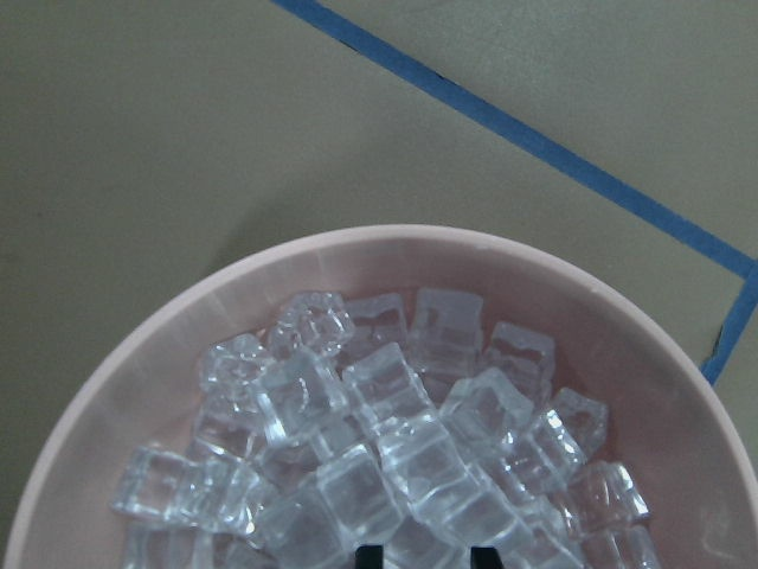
The ice at [314, 320] length?
=> Approximately 2.7 centimeters.
How wide do my fingers need to spread to hold the ice at [314, 320]?
=> Approximately 1.9 centimeters.
